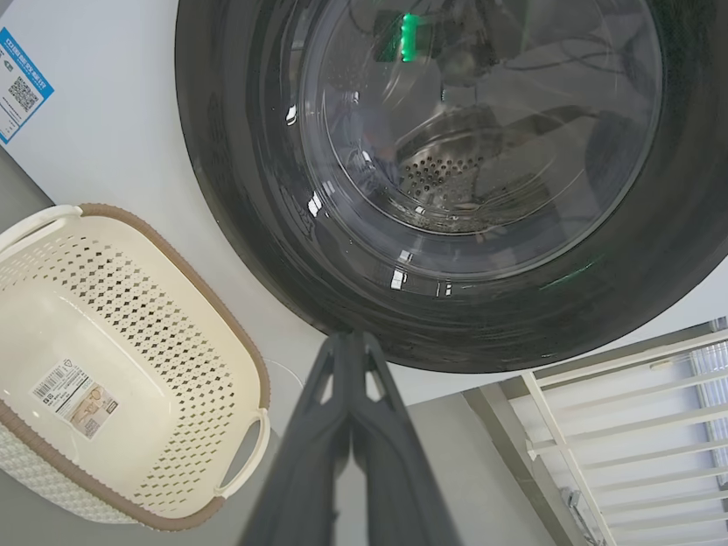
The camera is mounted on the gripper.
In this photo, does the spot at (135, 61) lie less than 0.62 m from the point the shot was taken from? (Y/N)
Y
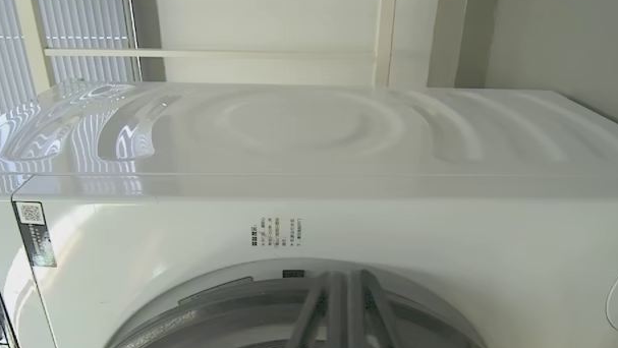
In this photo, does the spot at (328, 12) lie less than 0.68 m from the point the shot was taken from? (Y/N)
N
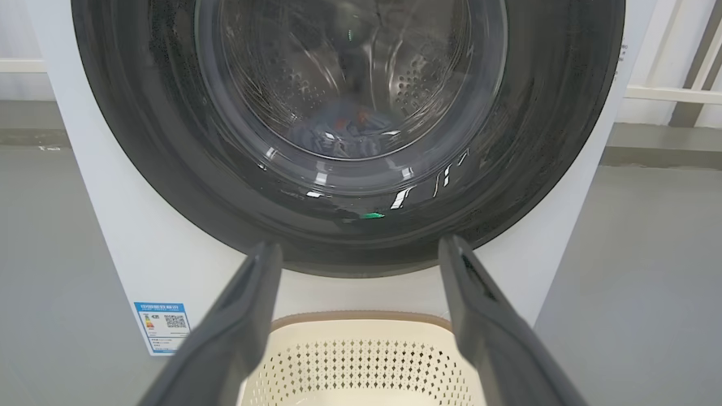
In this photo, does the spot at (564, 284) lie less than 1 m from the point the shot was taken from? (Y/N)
Y
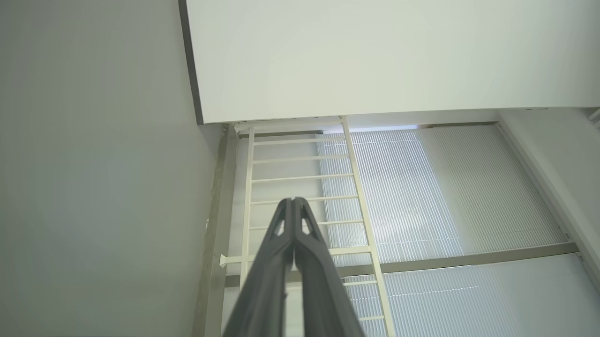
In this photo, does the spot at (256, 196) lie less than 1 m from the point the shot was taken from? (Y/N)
N
